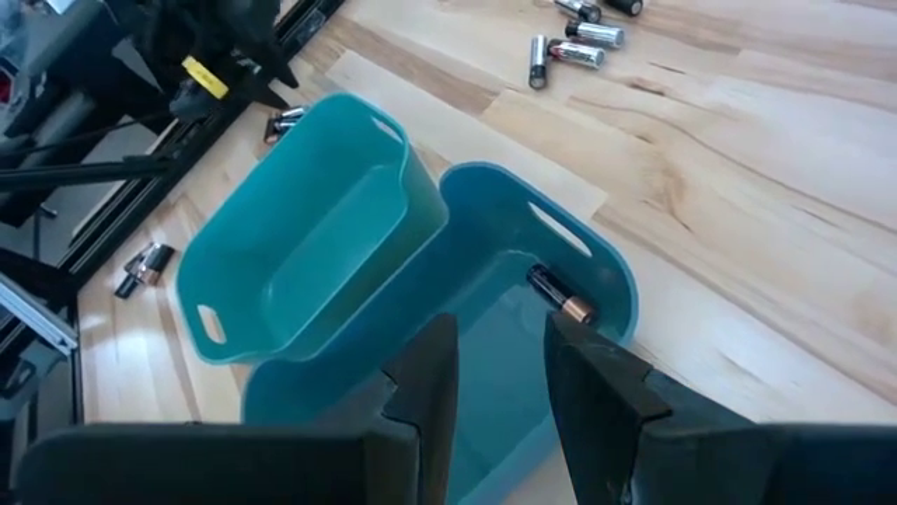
Along the tool axis, the teal bin located at (334, 209) sits beyond the tool tip by 313 millimeters.
The horizontal offset in the image from the tool tip to the teal bin located at (334, 209) is 120 millimeters left.
The horizontal offset in the image from the tool tip to the dark Duracell battery located at (547, 282) is 47 millimeters right.
Projected onto the approach axis, the distance from the fingertips to the dark Duracell battery located at (547, 282) comes to 157 millimeters.
